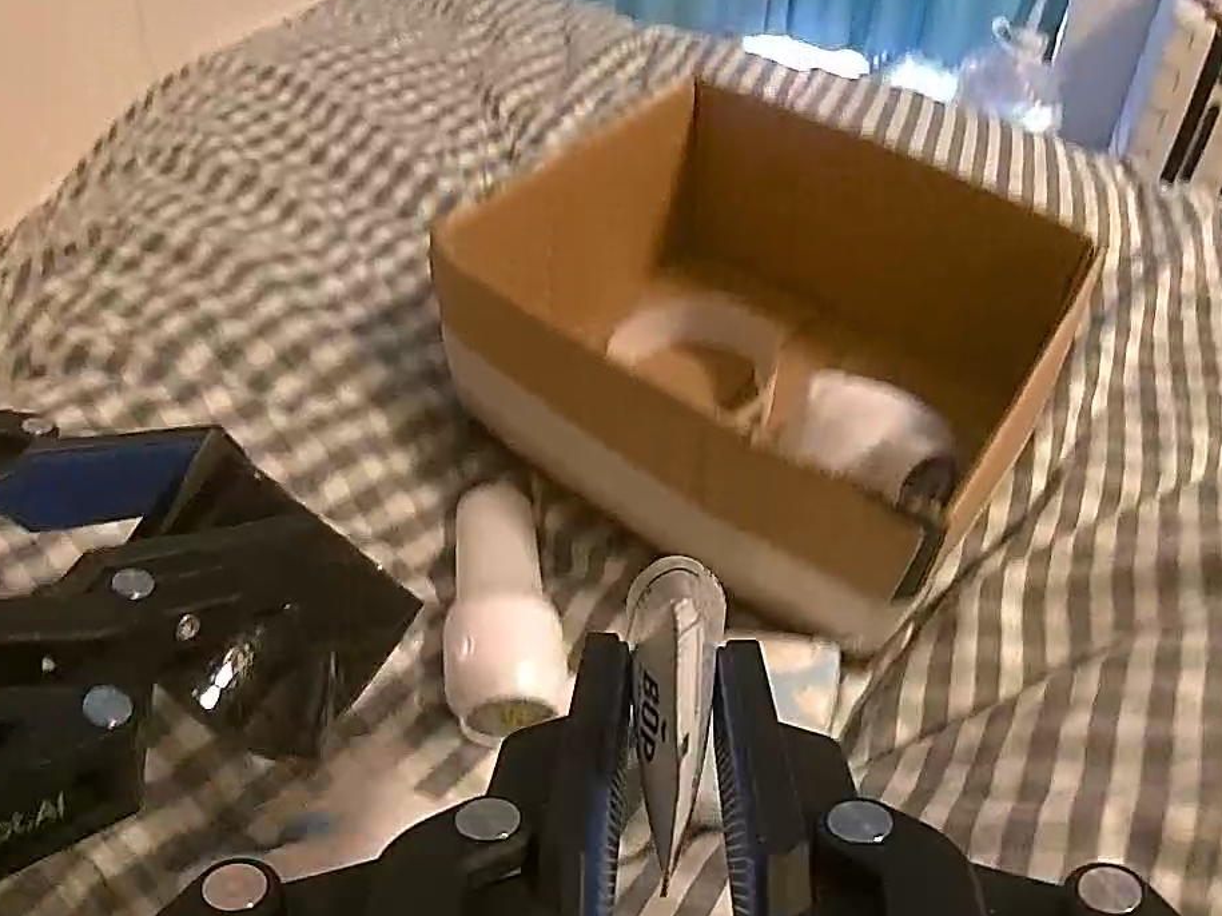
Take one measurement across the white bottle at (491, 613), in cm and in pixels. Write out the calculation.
Physical span: about 3.9 cm
Endpoints: (445, 616), (556, 611)
Span in pixels = sqrt((556 - 445)^2 + (616 - 611)^2) = 111 px
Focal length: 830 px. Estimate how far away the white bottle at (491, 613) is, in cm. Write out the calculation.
Distance = focal length * physical span / span in pixels = 830 * 3.9 / 111 = 29.2 cm
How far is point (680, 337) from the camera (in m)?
0.417
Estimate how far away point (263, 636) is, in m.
0.145
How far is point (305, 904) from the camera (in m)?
0.062
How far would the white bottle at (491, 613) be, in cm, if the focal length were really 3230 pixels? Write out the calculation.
Distance = focal length * physical span / span in pixels = 3230 * 3.9 / 111 = 113.5 cm
